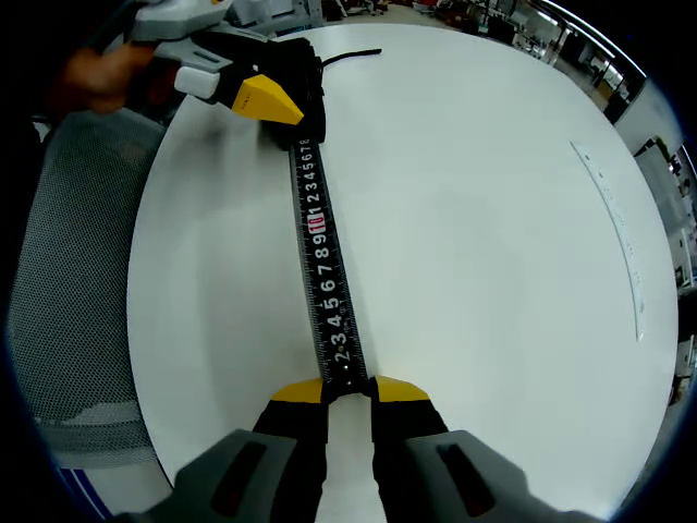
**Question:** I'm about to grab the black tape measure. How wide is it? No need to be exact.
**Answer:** 0.02 meters

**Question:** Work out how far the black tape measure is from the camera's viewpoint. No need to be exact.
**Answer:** 0.11 meters

